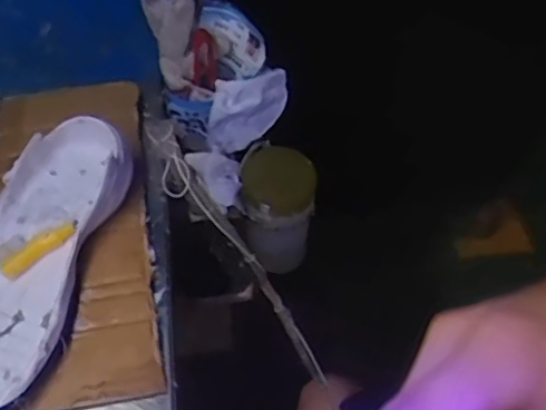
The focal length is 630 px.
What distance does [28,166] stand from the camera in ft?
1.75

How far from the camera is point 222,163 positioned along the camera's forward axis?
64.7 centimetres

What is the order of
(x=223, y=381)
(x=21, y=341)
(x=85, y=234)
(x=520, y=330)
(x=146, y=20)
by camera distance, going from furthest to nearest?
(x=223, y=381) → (x=146, y=20) → (x=85, y=234) → (x=21, y=341) → (x=520, y=330)

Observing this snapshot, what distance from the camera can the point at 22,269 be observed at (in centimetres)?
48.1

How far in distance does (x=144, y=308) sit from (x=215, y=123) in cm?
22.6

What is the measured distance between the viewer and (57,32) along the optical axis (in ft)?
2.04

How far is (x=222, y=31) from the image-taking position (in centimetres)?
64.3

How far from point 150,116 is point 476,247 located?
38.38 inches

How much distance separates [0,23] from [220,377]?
0.71 m

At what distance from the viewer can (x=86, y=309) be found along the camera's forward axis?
48.6cm

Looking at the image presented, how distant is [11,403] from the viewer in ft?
1.37

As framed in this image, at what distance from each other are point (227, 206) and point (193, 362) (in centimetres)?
58.3

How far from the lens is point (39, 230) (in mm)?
509

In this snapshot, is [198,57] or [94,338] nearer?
[94,338]

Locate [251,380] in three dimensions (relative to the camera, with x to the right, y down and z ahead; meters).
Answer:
(-0.038, 0.308, 1.112)

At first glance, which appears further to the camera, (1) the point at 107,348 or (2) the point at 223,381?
(2) the point at 223,381

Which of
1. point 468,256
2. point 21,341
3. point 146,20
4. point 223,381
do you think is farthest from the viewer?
point 468,256

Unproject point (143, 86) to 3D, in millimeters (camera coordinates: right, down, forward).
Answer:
(-134, -123, 656)

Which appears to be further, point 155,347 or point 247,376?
point 247,376

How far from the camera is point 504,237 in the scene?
1.46 m

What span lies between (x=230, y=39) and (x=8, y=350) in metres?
0.36

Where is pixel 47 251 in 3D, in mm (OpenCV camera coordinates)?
(-173, 36, 488)

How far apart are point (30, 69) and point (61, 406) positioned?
1.163ft
